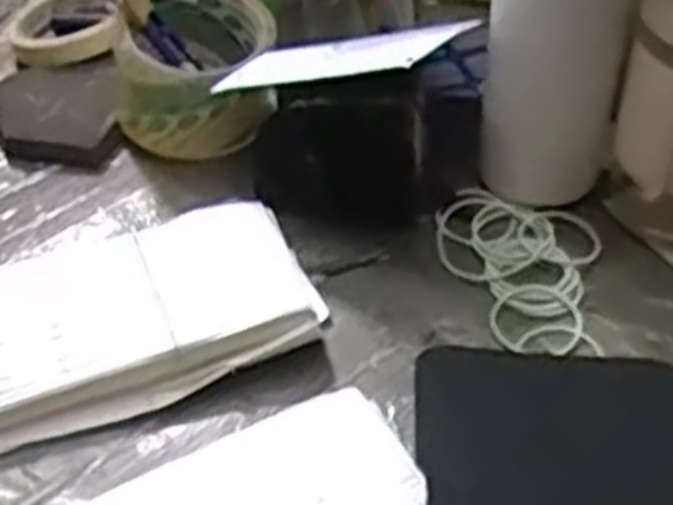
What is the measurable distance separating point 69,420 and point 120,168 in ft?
0.577

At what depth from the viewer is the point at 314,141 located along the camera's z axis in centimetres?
55.6

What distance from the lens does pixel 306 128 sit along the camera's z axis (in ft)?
1.829

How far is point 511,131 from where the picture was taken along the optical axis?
0.545 m

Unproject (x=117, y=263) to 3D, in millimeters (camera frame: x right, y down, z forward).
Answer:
(-109, 5, 520)

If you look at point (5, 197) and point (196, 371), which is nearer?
point (196, 371)

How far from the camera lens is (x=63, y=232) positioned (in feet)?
1.844

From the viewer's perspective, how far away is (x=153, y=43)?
59.9 cm

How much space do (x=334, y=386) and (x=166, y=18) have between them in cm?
24.1

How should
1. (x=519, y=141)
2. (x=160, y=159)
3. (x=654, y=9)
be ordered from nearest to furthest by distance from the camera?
(x=654, y=9)
(x=519, y=141)
(x=160, y=159)

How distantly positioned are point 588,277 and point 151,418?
224 mm

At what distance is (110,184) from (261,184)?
3.69 inches

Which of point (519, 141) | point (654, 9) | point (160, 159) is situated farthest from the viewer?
point (160, 159)

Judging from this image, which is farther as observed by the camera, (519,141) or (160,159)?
(160,159)

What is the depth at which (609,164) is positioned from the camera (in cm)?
56.5

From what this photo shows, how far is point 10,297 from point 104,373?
2.64 inches

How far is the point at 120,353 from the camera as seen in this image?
481mm

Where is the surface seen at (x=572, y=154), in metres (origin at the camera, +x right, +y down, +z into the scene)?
(0.120, -0.050, 0.553)

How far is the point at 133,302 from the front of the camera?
1.631ft

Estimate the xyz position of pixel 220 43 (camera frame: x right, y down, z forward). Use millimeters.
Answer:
(-69, -126, 628)

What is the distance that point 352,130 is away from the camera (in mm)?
556

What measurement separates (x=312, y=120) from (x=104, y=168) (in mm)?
130

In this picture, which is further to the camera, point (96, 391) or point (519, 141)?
point (519, 141)
